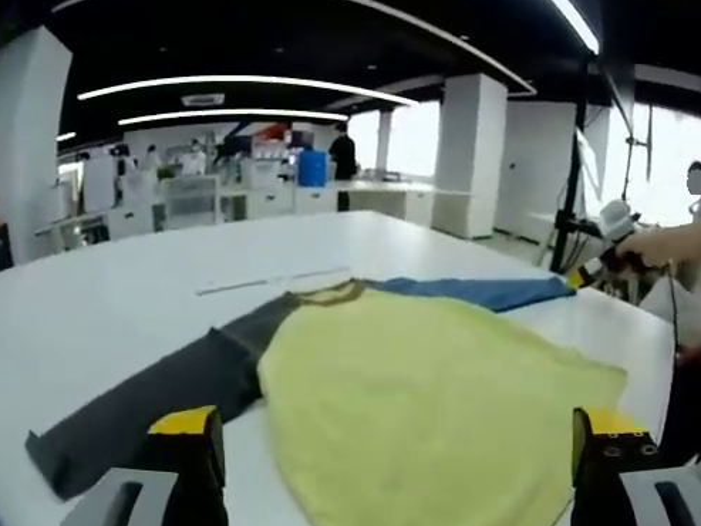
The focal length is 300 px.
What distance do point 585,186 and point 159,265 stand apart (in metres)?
1.064

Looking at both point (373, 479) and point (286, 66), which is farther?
point (286, 66)

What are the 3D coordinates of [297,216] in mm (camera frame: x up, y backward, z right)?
(172, -1108, -198)

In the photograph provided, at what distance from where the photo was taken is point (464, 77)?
3.950 metres

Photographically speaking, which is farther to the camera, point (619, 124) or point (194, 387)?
point (619, 124)

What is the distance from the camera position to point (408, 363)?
31.0 centimetres

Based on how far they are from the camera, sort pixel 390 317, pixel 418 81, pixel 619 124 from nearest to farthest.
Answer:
pixel 390 317 < pixel 619 124 < pixel 418 81

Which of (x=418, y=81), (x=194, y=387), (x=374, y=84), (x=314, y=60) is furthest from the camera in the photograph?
(x=374, y=84)

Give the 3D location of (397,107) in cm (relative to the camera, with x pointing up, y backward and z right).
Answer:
(339.2, -588.7, 90.1)

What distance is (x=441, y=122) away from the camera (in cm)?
448.0

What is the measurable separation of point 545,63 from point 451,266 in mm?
4441

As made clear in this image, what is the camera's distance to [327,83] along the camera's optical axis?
192.46 inches

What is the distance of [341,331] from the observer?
0.368 metres

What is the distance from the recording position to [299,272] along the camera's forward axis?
574 millimetres

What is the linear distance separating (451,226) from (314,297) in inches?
170.03

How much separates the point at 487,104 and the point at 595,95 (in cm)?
184.2

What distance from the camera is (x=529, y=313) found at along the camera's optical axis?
42.5 centimetres

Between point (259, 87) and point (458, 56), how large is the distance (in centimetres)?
397.9

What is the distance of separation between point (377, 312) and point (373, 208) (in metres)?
3.274

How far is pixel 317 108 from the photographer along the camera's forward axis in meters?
6.634

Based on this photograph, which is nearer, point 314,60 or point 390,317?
point 390,317

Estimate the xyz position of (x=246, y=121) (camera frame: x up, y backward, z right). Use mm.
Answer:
(3289, -6234, -2513)

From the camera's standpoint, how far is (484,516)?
5.25 inches
